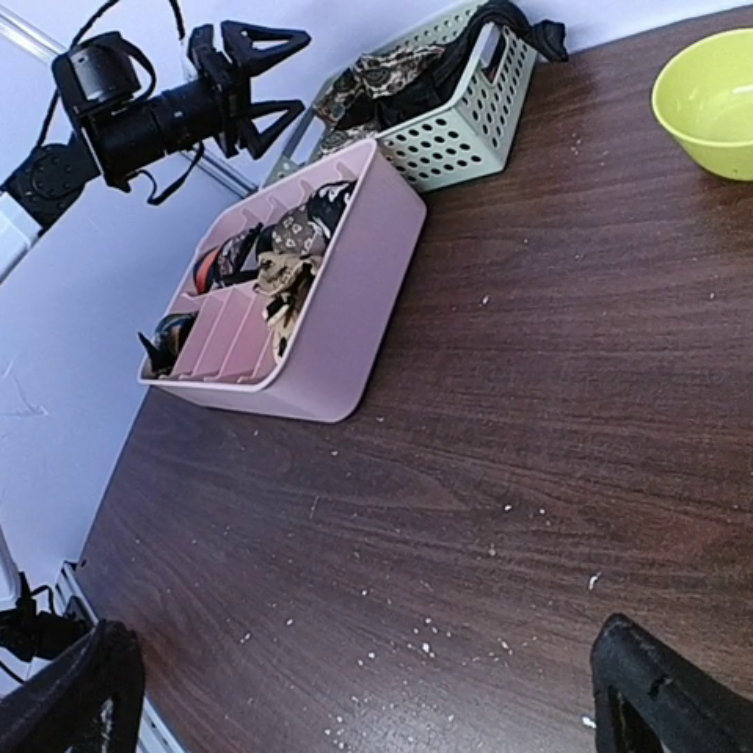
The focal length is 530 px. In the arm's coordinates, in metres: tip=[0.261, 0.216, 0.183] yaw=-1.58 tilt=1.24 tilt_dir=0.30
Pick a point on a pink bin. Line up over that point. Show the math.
Pink bin: at (356, 317)
Spot straight below the gripper: (626, 679)
Offset right in the image: about -0.114 m
Offset up in the image: about 0.269 m
Image right, in the arm's axes = (cos(yaw), sin(yaw)) = (cos(-1.58), sin(-1.58)) = (-0.009, -1.000)
Image up, in the arm's axes = (-sin(yaw), cos(yaw)) = (1.000, -0.009)
Move = offset right * image right + offset up * image up = -0.114 * (-0.009, -1.000) + 0.269 * (1.000, -0.009) = (0.270, 0.112) m
Target = tip + move = (0.261, 0.216) + (0.270, 0.112) = (0.531, 0.328) m
Distance to move = sqrt(0.270^2 + 0.112^2) = 0.292 m
Lined up to begin with (within 0.02 m)? 0.292 >= 0.02, so no
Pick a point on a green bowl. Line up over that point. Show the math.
Green bowl: at (741, 98)
Spot straight below the gripper: (626, 679)
Offset right in the image: about 0.202 m
Offset up in the image: about 0.276 m
Image right, in the arm's axes = (cos(yaw), sin(yaw)) = (cos(-1.58), sin(-1.58)) = (-0.009, -1.000)
Image up, in the arm's axes = (-sin(yaw), cos(yaw)) = (1.000, -0.009)
Move = offset right * image right + offset up * image up = 0.202 * (-0.009, -1.000) + 0.276 * (1.000, -0.009) = (0.274, -0.204) m
Target = tip + move = (0.261, 0.216) + (0.274, -0.204) = (0.535, 0.012) m
Distance to move = sqrt(0.274^2 + (-0.204)^2) = 0.342 m
Lined up to begin with (within 0.02 m)? 0.342 >= 0.02, so no
